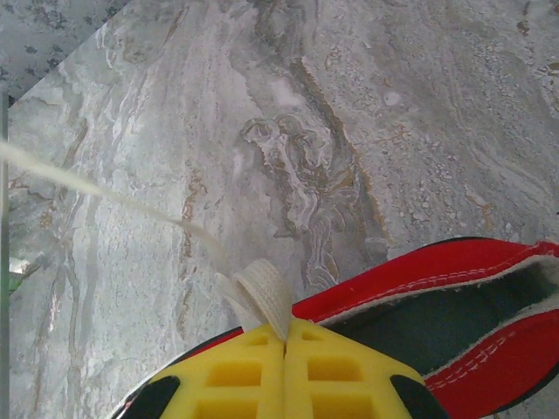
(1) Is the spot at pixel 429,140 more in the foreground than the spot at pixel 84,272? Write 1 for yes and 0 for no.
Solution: 1
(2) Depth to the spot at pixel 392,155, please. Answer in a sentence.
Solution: The depth at the spot at pixel 392,155 is 20.6 cm.
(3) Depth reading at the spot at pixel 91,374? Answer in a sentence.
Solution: From where the picture was taken, the spot at pixel 91,374 is about 24.1 cm away.
